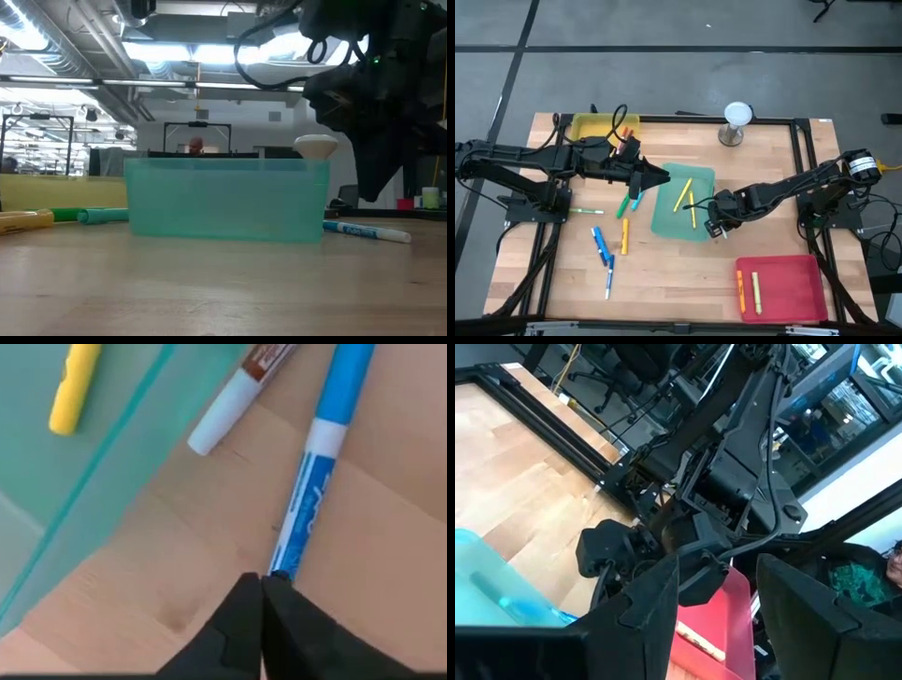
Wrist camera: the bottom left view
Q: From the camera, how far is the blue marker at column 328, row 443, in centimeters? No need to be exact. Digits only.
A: 12
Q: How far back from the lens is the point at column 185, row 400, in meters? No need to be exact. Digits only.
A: 0.14
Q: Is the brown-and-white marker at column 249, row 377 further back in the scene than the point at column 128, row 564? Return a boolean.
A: False
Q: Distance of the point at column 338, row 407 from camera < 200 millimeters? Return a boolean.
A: True
